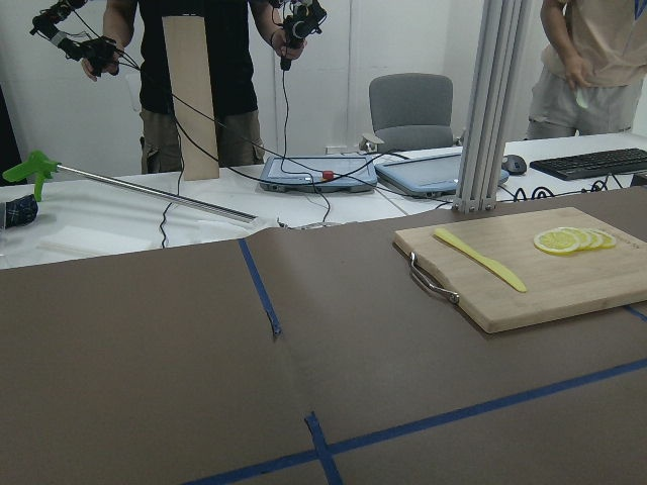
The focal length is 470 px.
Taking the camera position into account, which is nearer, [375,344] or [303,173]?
[375,344]

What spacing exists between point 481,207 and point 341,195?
0.434 meters

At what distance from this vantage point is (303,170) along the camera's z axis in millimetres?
1226

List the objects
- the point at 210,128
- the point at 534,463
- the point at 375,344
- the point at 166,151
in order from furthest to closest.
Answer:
the point at 166,151, the point at 210,128, the point at 375,344, the point at 534,463

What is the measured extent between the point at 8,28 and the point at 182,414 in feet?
7.507

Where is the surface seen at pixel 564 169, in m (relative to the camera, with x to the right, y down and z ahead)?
(0.667, -0.211, 1.303)

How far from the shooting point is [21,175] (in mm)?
1094

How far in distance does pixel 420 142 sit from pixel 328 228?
65.93 inches

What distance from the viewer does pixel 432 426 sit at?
39.2 cm

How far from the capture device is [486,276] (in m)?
0.576

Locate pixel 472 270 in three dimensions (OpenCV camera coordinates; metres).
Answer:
(0.186, 0.031, 0.589)

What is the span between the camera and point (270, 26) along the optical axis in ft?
4.805

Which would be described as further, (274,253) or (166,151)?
(166,151)

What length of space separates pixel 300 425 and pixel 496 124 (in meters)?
0.553

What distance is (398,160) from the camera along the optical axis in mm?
1344

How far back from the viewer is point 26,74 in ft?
6.864

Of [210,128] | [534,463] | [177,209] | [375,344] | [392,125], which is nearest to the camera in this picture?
[534,463]

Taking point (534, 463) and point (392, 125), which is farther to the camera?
point (392, 125)

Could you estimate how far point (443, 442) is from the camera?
378 millimetres

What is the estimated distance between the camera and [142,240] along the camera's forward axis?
3.028 feet

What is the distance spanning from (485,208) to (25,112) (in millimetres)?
2205

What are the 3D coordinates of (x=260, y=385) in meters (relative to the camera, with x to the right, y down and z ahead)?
(-0.059, 0.129, 0.434)

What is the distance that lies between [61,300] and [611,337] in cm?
61.8
